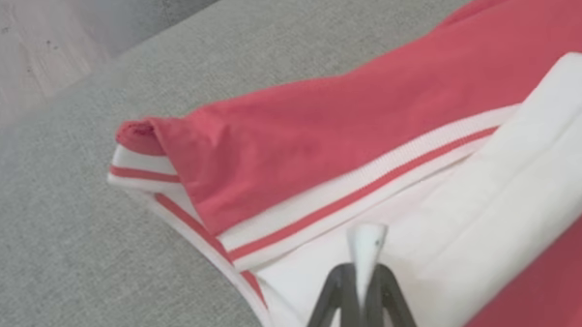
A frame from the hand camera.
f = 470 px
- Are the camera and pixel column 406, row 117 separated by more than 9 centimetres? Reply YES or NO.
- YES.
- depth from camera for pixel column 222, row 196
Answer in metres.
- 0.165 metres.
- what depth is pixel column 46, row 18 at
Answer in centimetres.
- 110.2 centimetres.
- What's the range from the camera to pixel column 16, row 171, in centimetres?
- 25.9 centimetres.
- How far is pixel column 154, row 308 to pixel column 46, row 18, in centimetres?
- 108.6 centimetres.
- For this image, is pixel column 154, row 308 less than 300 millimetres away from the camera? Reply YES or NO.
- YES.
